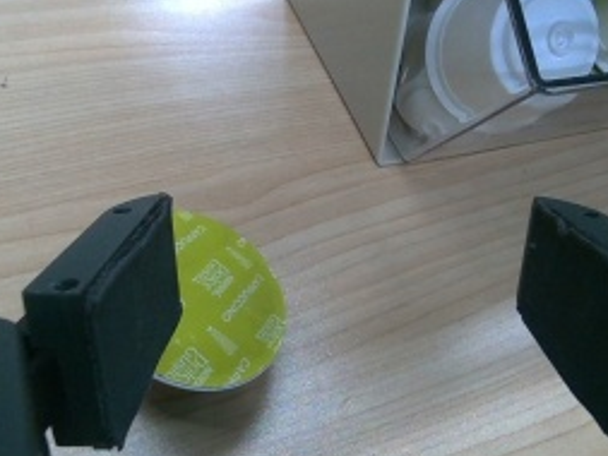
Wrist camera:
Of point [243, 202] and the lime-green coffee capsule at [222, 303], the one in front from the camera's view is the lime-green coffee capsule at [222, 303].
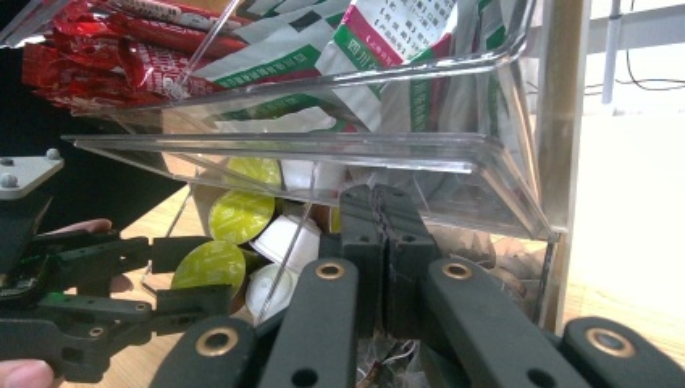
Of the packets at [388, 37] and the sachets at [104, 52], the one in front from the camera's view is the packets.
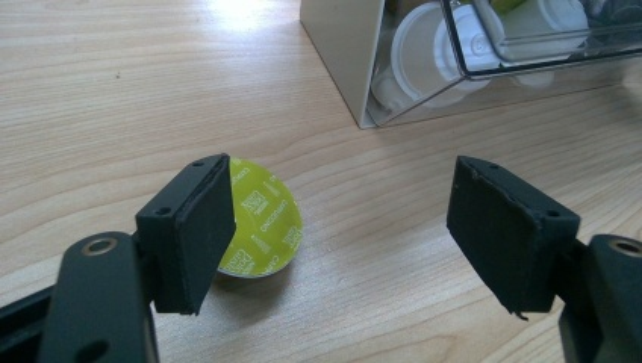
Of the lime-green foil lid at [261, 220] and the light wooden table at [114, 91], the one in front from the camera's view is the lime-green foil lid.
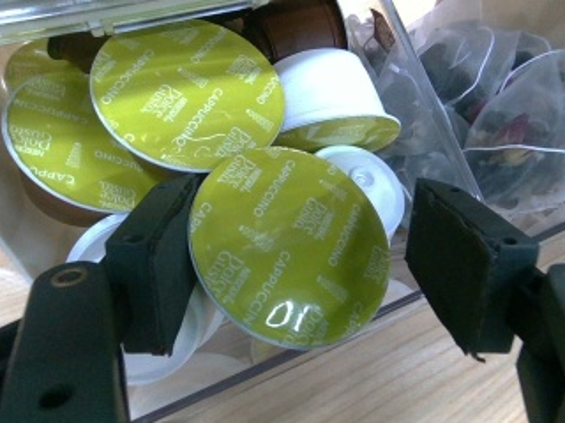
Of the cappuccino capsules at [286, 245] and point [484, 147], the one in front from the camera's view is the cappuccino capsules at [286, 245].
